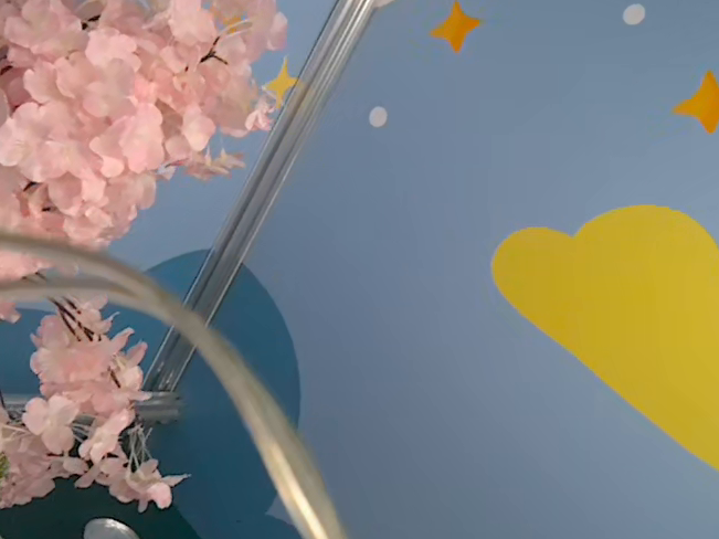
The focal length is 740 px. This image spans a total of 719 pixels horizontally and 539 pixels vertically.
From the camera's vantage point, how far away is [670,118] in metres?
0.83

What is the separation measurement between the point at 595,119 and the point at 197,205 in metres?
0.50

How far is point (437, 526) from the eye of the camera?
2.921ft

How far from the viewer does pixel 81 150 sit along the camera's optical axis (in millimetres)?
457

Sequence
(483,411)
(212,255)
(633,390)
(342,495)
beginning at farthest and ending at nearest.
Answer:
(212,255) > (342,495) > (483,411) > (633,390)

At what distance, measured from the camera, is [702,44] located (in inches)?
32.53

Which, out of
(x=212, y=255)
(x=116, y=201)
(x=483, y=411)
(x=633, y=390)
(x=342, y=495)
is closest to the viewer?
(x=116, y=201)

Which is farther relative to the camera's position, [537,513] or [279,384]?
[279,384]

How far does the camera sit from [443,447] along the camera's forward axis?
900 millimetres

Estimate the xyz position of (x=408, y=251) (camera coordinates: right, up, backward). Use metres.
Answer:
(0.056, 0.015, -0.948)

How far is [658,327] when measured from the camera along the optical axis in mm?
810

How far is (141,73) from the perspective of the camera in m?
0.51

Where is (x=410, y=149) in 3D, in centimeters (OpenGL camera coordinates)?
(5.8, 13.4, -96.1)

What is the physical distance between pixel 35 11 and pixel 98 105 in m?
0.07

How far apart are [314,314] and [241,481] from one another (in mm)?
249

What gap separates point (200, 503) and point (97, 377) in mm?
589

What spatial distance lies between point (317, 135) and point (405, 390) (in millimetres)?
345

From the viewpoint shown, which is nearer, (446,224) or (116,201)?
(116,201)

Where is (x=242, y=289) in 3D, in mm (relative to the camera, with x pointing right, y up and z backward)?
(-173, -33, -1054)

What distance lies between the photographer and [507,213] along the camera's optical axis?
89.6 cm

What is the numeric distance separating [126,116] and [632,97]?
0.59 metres

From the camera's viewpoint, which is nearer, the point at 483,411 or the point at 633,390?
the point at 633,390

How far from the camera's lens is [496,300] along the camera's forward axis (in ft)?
2.92
